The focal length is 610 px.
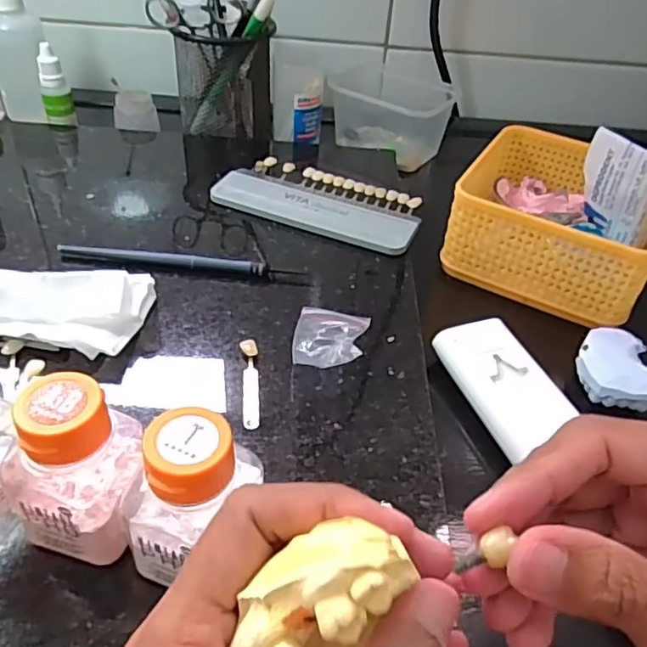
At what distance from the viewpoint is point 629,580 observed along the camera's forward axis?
0.149 metres

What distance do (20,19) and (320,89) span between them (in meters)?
0.258

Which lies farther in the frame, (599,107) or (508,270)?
(599,107)

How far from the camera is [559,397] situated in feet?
1.054

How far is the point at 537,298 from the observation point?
1.319 ft

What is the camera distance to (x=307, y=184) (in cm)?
46.1

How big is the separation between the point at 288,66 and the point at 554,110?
32.9 centimetres

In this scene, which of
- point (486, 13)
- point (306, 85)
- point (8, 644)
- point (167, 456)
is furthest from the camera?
point (486, 13)

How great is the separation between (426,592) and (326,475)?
0.122 metres

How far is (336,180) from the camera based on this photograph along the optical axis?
457 mm

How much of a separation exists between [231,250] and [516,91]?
367 mm

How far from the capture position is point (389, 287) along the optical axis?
376 millimetres

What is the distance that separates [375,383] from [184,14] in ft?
1.118

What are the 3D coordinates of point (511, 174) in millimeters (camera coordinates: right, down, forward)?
(151, -120, 487)

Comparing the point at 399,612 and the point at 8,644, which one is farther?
the point at 8,644

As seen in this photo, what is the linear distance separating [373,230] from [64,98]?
0.316 metres

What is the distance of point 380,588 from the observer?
136 millimetres

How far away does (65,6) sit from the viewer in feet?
1.734

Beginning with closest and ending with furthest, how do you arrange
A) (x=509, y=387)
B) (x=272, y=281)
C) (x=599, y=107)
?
(x=509, y=387) < (x=272, y=281) < (x=599, y=107)

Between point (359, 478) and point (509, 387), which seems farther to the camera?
point (509, 387)

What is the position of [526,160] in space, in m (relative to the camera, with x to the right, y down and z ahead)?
(0.161, -0.129, 0.479)

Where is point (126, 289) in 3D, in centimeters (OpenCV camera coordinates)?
(-10.4, -1.8, 32.1)

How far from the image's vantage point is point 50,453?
198mm
